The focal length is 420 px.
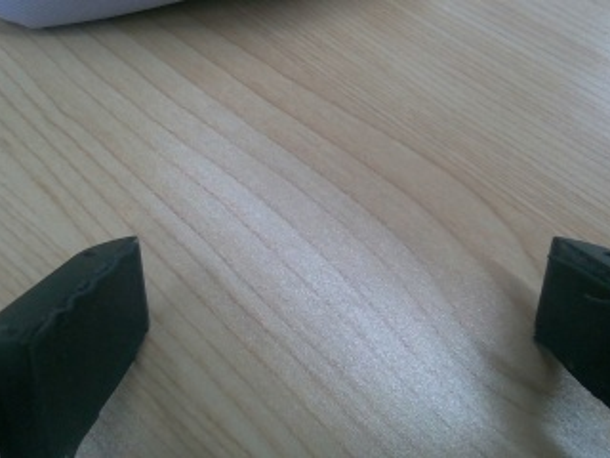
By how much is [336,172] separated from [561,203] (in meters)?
0.062

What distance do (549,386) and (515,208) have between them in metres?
0.045

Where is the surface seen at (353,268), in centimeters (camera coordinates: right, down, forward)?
(1.2, 1.0, 10.3)

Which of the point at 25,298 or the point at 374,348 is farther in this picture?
the point at 374,348

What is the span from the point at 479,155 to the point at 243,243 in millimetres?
72

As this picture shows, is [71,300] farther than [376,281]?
No

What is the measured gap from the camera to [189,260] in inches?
4.11

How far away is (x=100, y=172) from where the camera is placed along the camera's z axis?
11.7 cm

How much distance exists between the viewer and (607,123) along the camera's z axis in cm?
12.5

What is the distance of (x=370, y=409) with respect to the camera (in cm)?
8.9

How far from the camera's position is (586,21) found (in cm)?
14.5

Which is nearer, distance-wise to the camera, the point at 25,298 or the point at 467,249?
the point at 25,298

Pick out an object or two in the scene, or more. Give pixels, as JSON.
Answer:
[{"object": "lilac wall", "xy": [63, 8]}]

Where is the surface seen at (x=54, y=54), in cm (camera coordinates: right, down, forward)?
(-8.5, -5.9, 13.9)

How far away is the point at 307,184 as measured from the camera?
0.115m

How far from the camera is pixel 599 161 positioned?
11.8 cm

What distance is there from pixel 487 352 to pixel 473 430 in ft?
0.056

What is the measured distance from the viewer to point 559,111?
0.415 ft
